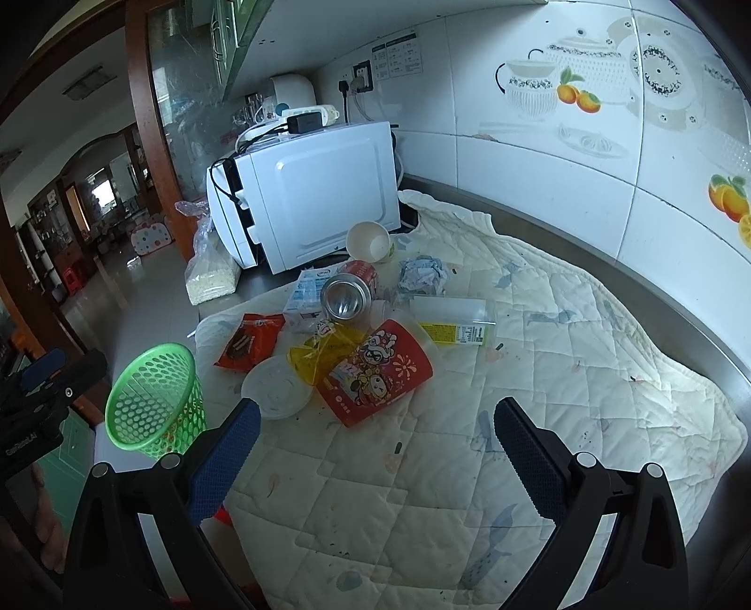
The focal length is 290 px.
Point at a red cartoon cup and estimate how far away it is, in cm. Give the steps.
Position in the image: (375, 375)
Endpoints: (330, 409), (417, 341)
Span in pixels = √((417 − 330)² + (409 − 341)²) = 110 px
Real span ≈ 10.6 cm
Distance from the camera = focal length × real span / span in pixels = 290 × 10.6 / 110 = 27.9 cm
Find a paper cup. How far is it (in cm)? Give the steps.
Position in the image: (370, 241)
Endpoints: (346, 236), (393, 247)
Span in pixels = √((393 − 346)² + (247 − 236)²) = 48 px
Real span ≈ 8.0 cm
Distance from the camera = focal length × real span / span in pixels = 290 × 8.0 / 48 = 48.3 cm
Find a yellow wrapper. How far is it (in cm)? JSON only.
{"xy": [324, 352], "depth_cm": 29.3}
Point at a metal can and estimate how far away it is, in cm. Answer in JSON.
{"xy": [349, 291], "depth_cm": 34.9}
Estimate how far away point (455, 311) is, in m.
0.37
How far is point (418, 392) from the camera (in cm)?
31.7
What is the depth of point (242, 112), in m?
0.94
